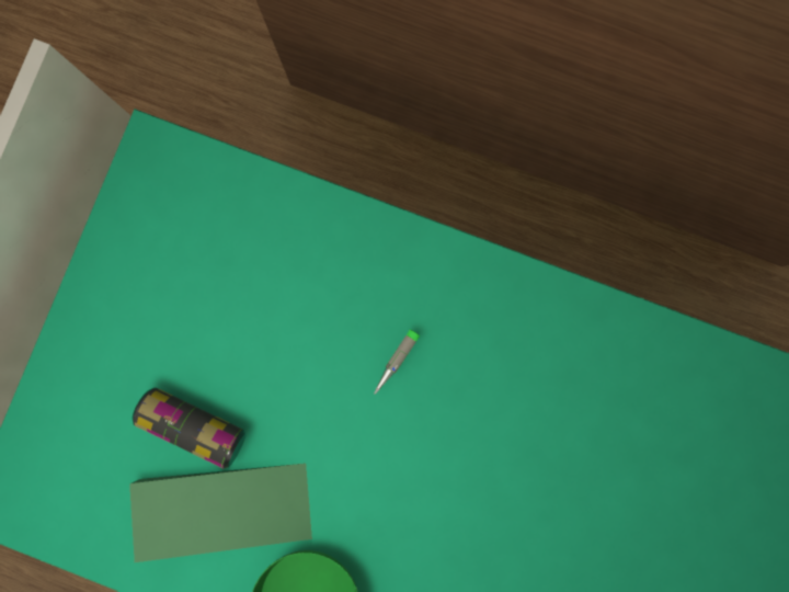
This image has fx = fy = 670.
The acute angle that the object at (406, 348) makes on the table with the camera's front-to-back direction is 37 deg.
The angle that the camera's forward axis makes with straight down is 5 deg.
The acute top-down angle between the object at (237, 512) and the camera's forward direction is 88 deg.
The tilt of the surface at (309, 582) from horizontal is 0 deg.
